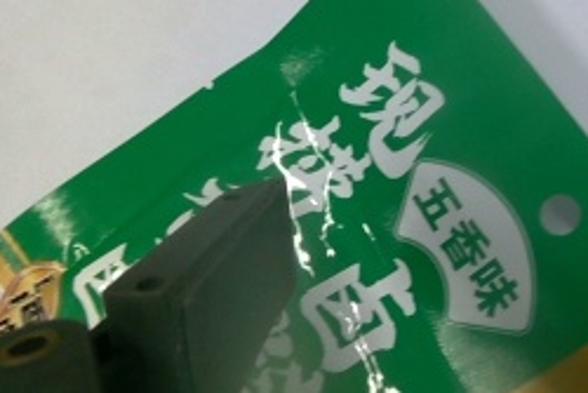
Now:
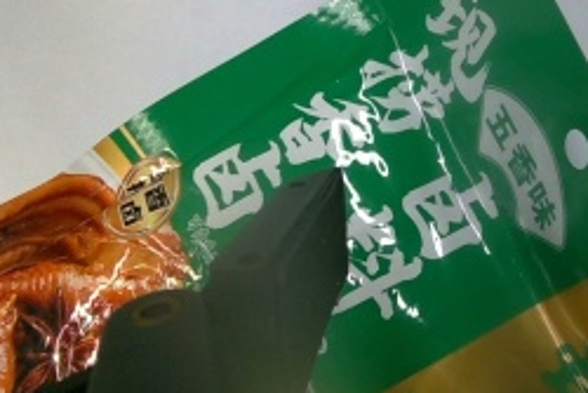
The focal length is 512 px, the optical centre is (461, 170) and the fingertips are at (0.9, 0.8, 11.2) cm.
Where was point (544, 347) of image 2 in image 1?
out of view
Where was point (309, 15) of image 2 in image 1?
[204, 90]
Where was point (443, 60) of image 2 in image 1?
[359, 132]
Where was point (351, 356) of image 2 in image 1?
out of view
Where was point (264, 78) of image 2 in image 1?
[155, 166]
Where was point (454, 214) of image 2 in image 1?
[363, 313]
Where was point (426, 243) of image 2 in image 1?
[329, 352]
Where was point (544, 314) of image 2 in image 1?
out of view
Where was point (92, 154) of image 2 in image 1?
out of view
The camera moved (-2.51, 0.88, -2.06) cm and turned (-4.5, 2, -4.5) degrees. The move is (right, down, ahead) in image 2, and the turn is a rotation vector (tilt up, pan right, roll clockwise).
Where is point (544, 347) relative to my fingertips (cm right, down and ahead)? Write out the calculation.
Match in image 1: out of view, so can't triangulate
Depth by eye ~ 11.9 cm
Right of the camera = (x - centre x) * depth / focal length = (544 - 461) * 11.9 / 512 = 1.9 cm
Down from the camera = (y - centre y) * depth / focal length = (347 - 170) * 11.9 / 512 = 4.1 cm
From the fingertips = (right, down, depth) - fingertips = (1.9, 4.1, 11.9) - (0.9, 0.8, 11.2) = (1.0, 3.3, 0.7) cm
Between the fingers? no
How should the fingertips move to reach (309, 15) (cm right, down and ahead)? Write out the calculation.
Match in image 1: (204, 90)
Lens distortion: small
Without the rotation = (204, 90) rotated by (4.5, -2, 4.5) degrees = (185, 25)
Disparity in x = 185 - 309 = -124 px
Pixels from centre = 185 - 461 = -276 px
Depth = (focal length * move right - pixels from centre * move ahead) / disparity = (512 * (-2.51) - (-276) * (-2.06)) / (-124) = (-1285.12 - 568.56) / (-124) = -1853.68 / (-124) = 14.9 cm
Right of the camera = (x - centre x) * depth / focal length = (309 - 461) * 14.9 / 512 = -4.4 cm
Down from the camera = (y - centre y) * depth / focal length = (15 - 170) * 14.9 / 512 = -4.5 cm
From the fingertips = (right, down, depth) - fingertips = (-4.4, -4.5, 14.9) - (0.9, 0.8, 11.2) = (-5.3, -5.3, 3.7) cm
Between the fingers? no
